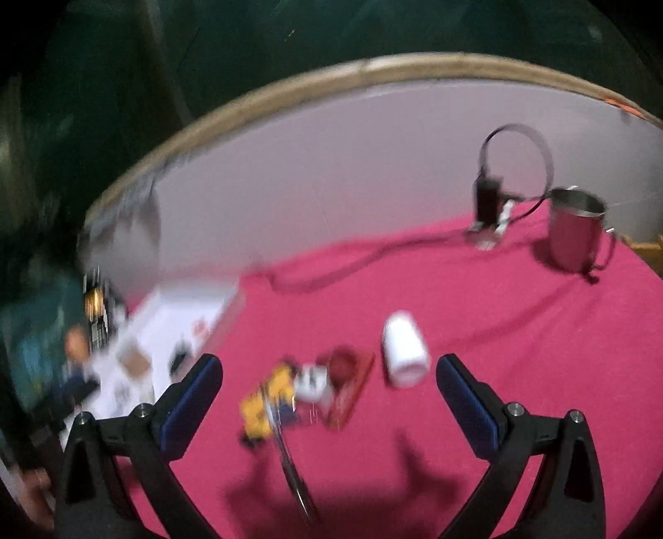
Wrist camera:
Let me know the depth of the surface at (117, 306). A rough figure will do. Say it as you would aloud.
Forty-six centimetres
Who's farther from the camera here, the surface at (450, 149) or the surface at (289, 266)?
The surface at (289, 266)
How far back from the lens is the surface at (339, 174)? A rough figure will do. Say it as you would aloud.
Thirty-eight centimetres
Please compare the surface at (246, 149) and the surface at (310, 223) and say which is nearer to the camera.
The surface at (246, 149)
